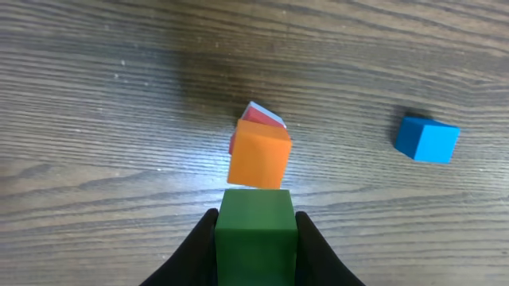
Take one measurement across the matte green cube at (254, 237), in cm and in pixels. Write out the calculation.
Real size ~ 2.6 cm
Endpoints: (215, 237), (297, 237)
Size in pixels = 297 - 215 = 82 px
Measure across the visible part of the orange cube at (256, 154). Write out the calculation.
Real size ~ 2.6 cm
Endpoints: (233, 150), (287, 161)
Size in pixels = sqrt((287 - 233)**2 + (161 - 150)**2) = 55 px
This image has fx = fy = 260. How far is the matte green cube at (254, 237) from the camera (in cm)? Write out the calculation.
Distance = focal length * real size / size in pixels = 260 * 2.6 / 82 = 8.2 cm
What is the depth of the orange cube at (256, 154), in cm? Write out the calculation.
Distance = focal length * real size / size in pixels = 260 * 2.6 / 55 = 12.3 cm
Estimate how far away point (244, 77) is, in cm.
18.3
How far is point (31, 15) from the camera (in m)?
0.166
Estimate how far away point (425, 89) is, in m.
0.191
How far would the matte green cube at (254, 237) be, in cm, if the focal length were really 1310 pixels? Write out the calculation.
Distance = focal length * real size / size in pixels = 1310 * 2.6 / 82 = 41.5 cm
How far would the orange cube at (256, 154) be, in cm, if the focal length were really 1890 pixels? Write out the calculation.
Distance = focal length * real size / size in pixels = 1890 * 2.6 / 55 = 89.3 cm
